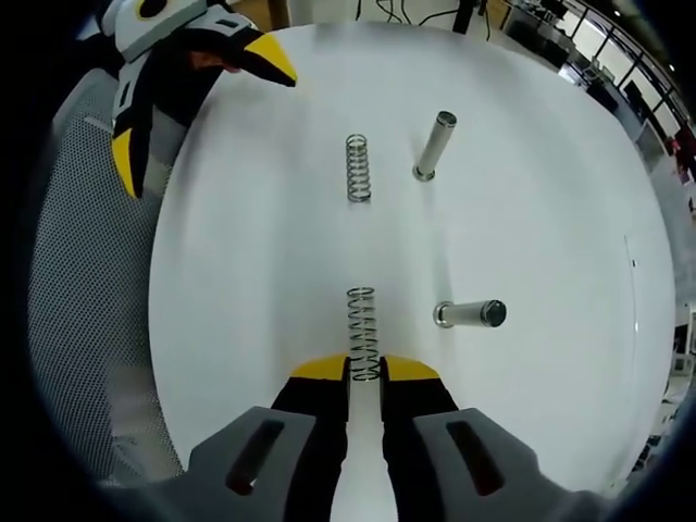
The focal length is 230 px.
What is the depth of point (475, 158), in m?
0.164
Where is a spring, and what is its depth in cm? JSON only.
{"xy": [361, 298], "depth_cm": 13.4}
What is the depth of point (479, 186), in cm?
15.6
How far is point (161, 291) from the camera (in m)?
0.133
